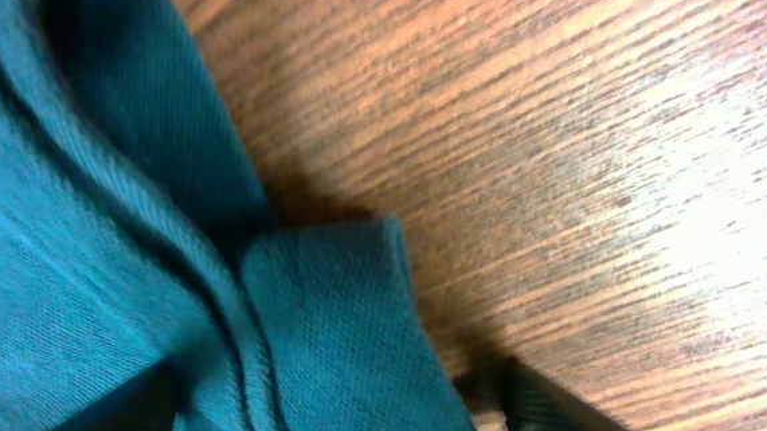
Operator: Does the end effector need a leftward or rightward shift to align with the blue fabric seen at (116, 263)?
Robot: left
